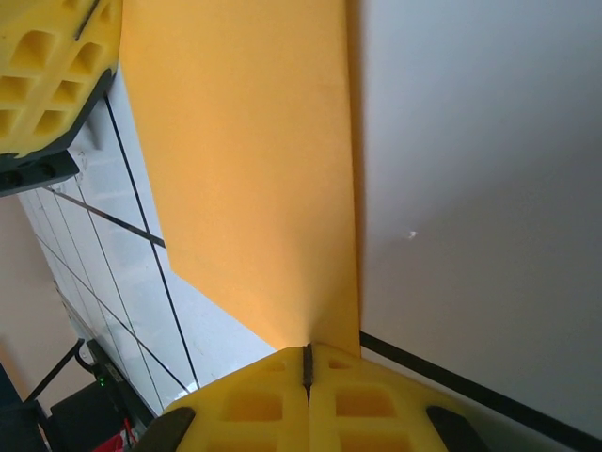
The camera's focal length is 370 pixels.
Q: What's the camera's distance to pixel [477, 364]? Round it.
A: It's about 6 centimeters away.
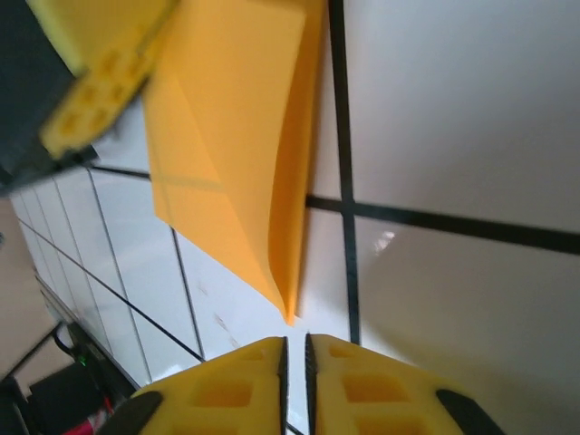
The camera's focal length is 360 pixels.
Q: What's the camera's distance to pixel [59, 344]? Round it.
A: It's about 45 centimeters away.
